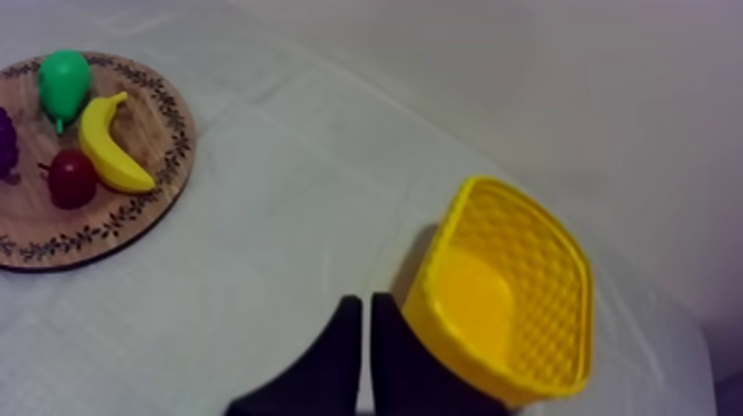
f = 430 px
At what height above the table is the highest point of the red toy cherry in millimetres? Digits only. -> 42
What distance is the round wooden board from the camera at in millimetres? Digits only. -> 401
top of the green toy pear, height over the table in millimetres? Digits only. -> 55
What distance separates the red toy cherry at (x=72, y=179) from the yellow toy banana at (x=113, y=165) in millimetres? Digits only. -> 41
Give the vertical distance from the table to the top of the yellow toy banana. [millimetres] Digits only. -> 37
